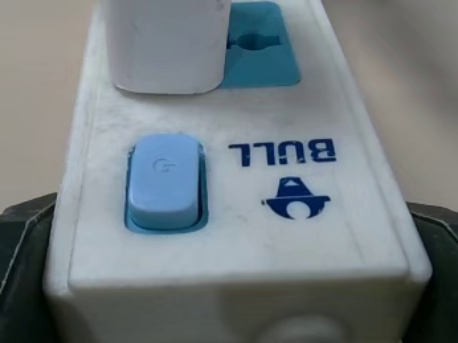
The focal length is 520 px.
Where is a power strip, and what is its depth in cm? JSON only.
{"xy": [299, 249], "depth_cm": 7.3}
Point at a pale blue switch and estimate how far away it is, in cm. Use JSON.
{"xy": [164, 179], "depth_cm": 7.9}
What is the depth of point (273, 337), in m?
0.078
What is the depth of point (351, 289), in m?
0.071
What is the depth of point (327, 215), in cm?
7.8
